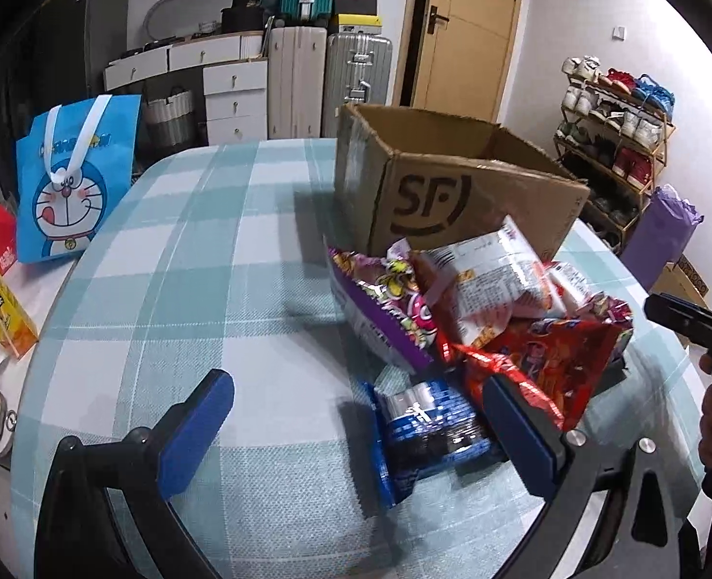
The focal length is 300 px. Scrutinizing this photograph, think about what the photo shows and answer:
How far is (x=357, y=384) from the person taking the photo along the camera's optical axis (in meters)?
0.206

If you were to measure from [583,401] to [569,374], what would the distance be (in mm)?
22

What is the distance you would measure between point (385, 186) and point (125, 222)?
0.366 m

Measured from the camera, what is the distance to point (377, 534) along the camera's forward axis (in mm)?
130

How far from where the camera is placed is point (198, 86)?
61.01 inches

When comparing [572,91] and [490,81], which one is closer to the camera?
[572,91]

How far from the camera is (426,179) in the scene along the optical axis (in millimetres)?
214

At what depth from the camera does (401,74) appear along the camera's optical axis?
7.452 feet

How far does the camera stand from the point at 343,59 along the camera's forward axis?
1585 millimetres

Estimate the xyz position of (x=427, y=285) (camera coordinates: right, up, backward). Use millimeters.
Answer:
(53, 3, -217)

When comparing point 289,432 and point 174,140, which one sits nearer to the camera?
point 289,432

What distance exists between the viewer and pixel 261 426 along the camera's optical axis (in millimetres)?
174

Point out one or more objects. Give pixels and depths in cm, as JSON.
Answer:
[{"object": "blue wrapper", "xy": [429, 419], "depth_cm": 15.2}]

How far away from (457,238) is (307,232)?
165 millimetres

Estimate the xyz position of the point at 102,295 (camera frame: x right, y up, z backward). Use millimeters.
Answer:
(-268, -7, -229)

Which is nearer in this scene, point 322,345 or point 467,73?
point 322,345

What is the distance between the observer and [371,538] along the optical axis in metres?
0.128

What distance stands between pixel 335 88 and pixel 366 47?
1.257 feet
